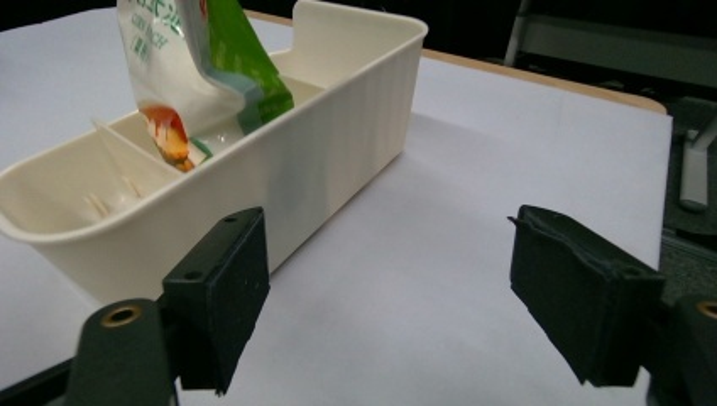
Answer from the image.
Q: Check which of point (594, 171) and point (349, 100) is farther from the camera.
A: point (594, 171)
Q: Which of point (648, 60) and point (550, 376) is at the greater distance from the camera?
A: point (648, 60)
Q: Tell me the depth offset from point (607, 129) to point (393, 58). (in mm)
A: -114 millimeters
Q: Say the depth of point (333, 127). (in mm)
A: 181 millimeters
